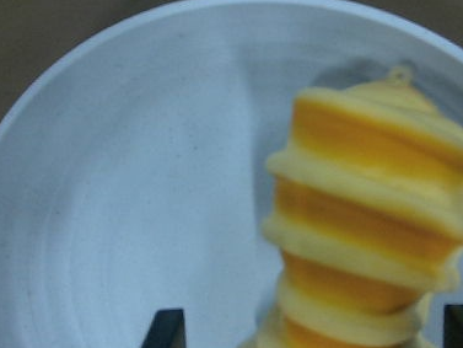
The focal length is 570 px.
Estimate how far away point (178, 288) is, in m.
0.201
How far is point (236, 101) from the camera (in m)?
0.185
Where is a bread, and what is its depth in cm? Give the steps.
Position in the image: (378, 198)
Edge pixels: (269, 240), (456, 281)
Span in the image = √((456 - 269)² + (281 - 240)²) = 191 px
Physical span ≈ 5.0 cm
Depth = focal length · physical span / span in the image = 570 · 5.0 / 191 = 14.9 cm
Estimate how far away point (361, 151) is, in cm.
14.4
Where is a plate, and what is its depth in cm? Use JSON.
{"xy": [120, 198], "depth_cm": 19.6}
